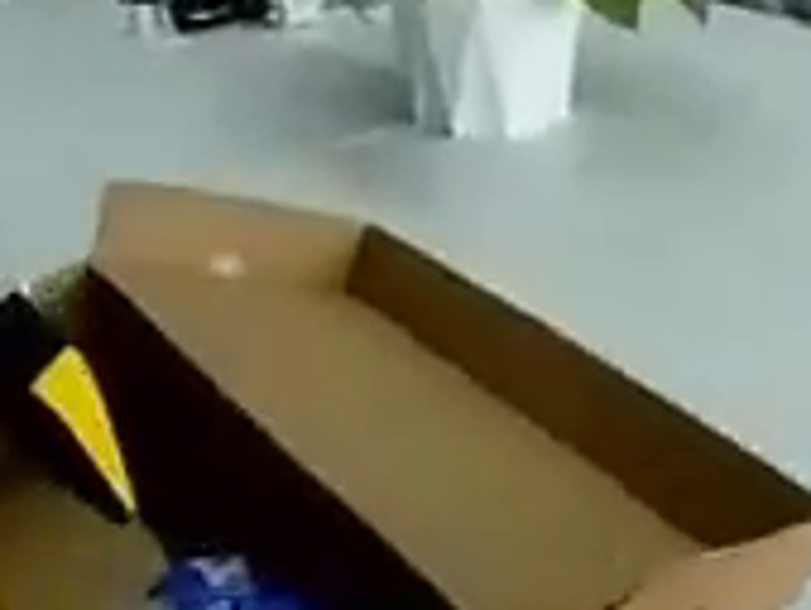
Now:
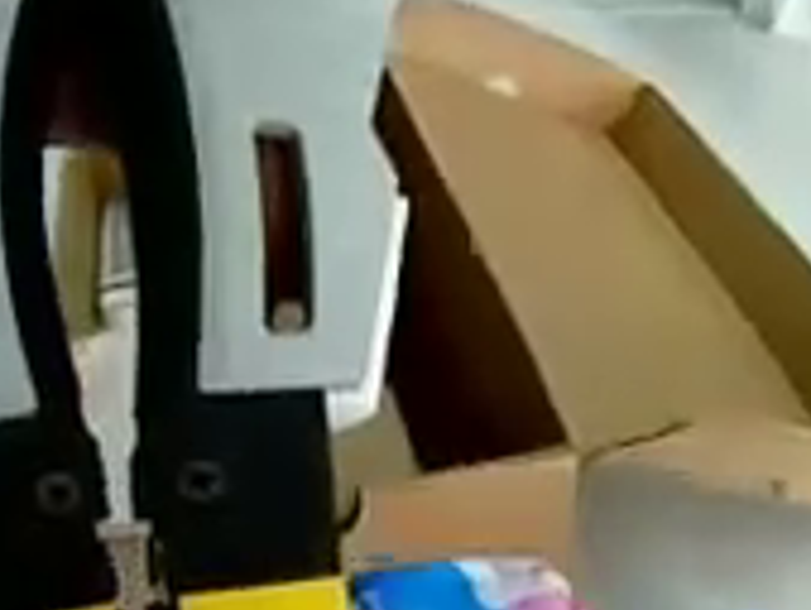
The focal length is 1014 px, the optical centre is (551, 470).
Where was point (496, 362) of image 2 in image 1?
[348, 563]
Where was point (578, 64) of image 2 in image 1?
[293, 224]
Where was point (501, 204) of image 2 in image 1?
[289, 401]
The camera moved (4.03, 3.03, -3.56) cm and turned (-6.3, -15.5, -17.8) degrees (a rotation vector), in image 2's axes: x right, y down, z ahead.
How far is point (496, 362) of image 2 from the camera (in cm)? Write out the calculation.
Same point in image 1: (348, 563)
Lens distortion: small
Without the rotation = (348, 563) rotated by (6.3, 15.5, 17.8) degrees = (620, 429)
Disparity in x = 620 - 496 = 124 px
Pixels from centre = 620 - 551 = 69 px
Depth = (focal length * move right - pixels from centre * move ahead) / disparity = (1014 * 4.03 - 69 * (-3.56)) / 124 = (4086.42 - (-245.64)) / 124 = 4332.06 / 124 = 34.9 cm
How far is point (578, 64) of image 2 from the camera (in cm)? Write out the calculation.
Same point in image 1: (293, 224)
Lens distortion: too large to triangulate
Depth by eye: about 51.9 cm
